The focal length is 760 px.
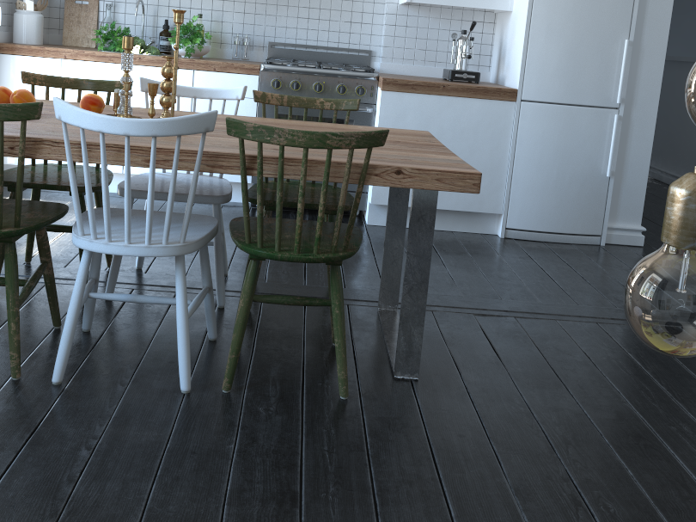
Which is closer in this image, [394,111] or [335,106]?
[335,106]

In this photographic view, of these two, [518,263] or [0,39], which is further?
[0,39]

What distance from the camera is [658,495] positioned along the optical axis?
2.04 metres

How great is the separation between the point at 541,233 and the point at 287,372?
245 centimetres

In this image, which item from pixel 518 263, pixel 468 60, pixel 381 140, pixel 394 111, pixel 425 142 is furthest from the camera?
pixel 468 60

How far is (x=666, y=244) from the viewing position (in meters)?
0.55

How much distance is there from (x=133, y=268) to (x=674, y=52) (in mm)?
5815

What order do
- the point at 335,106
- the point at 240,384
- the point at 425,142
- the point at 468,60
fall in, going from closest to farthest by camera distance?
the point at 240,384 → the point at 425,142 → the point at 335,106 → the point at 468,60

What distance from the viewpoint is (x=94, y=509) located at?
5.75 feet

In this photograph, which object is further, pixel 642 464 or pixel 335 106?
pixel 335 106

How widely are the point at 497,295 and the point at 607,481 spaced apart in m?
1.44

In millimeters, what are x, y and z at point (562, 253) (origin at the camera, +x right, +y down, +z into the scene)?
(1196, -47, 4293)

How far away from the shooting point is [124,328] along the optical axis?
2712mm

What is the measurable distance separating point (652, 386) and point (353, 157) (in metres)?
1.31

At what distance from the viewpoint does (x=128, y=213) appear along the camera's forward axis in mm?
2113

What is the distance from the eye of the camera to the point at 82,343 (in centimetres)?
256

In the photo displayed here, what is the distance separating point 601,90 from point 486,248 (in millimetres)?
1133

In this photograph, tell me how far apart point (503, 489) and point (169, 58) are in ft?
5.76

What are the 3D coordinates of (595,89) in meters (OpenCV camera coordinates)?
(1.42, -0.97, 4.26)

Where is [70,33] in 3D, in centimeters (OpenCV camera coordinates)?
(-184, -149, 481)

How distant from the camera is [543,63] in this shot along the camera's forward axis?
4211 mm

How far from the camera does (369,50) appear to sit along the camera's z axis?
4.95 metres

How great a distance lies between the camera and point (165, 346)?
102 inches
